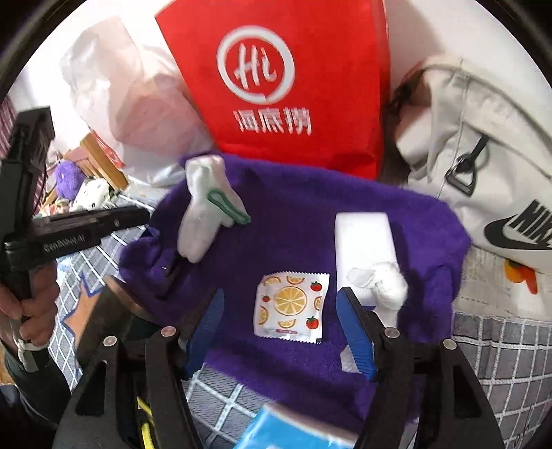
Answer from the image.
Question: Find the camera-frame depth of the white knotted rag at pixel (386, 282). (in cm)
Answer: Its depth is about 12.8 centimetres.

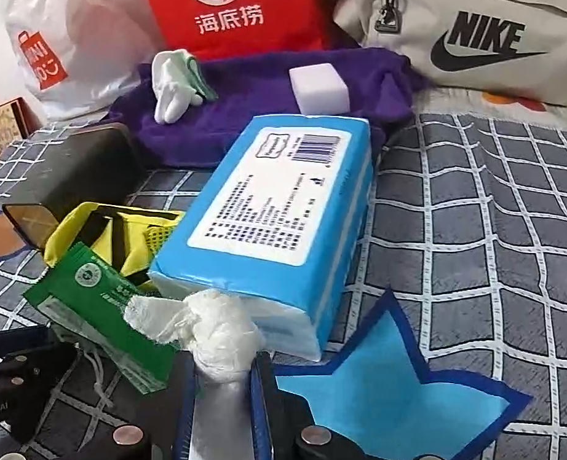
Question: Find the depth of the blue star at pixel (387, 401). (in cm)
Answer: Its depth is about 16.7 centimetres.

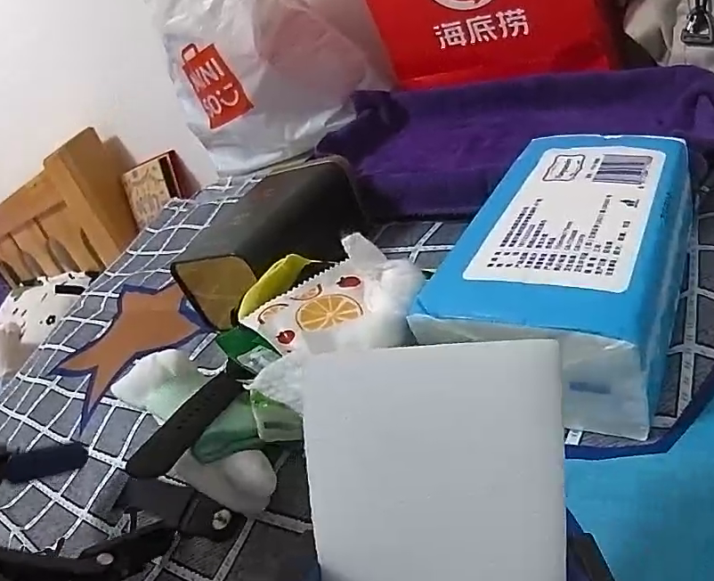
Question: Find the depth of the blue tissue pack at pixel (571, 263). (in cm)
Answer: Its depth is about 19.0 centimetres.

